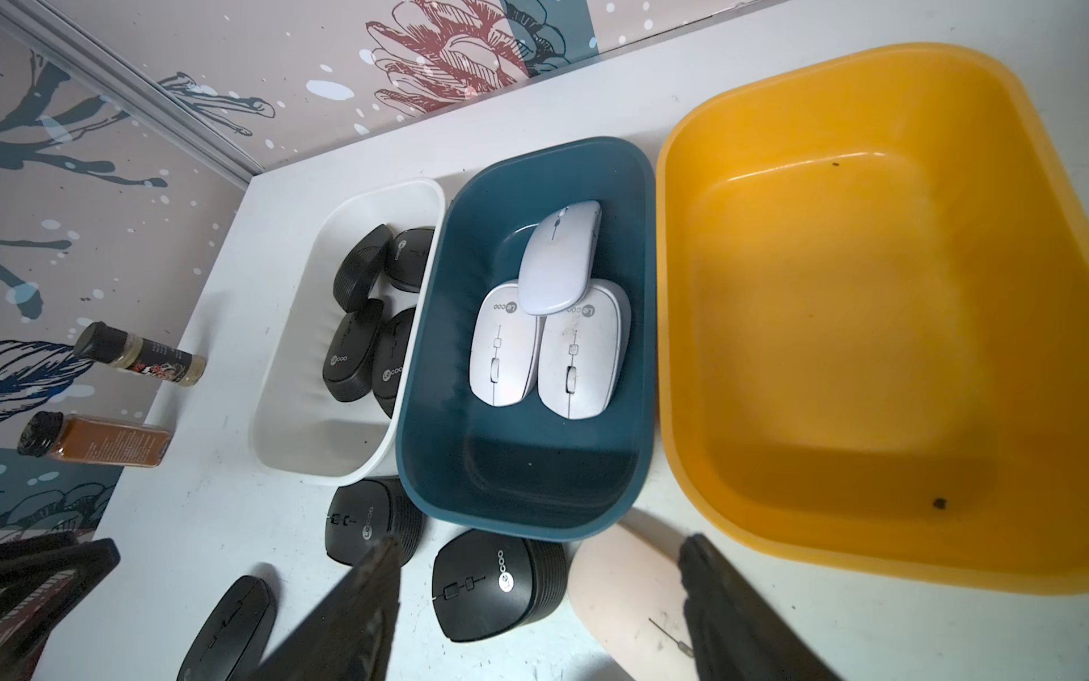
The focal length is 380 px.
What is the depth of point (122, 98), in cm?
54.2
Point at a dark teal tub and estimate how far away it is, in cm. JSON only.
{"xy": [517, 520], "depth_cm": 21.0}
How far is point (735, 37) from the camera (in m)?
0.339
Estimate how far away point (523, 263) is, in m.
0.287
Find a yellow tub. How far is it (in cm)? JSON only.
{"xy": [853, 331], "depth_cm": 22.5}
